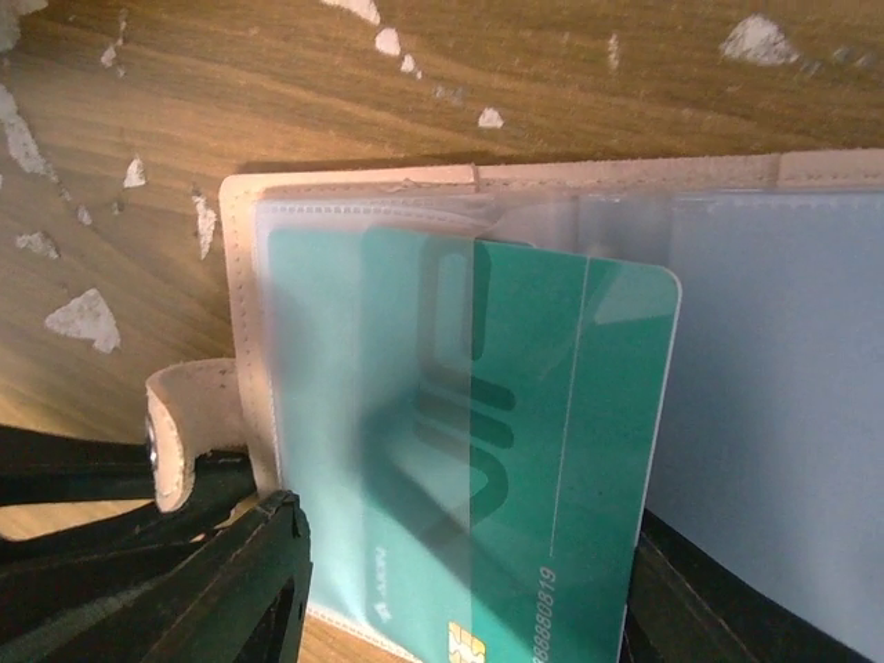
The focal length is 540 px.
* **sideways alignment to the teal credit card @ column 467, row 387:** 0.3 centimeters right
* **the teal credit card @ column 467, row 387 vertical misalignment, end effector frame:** 2.7 centimeters up
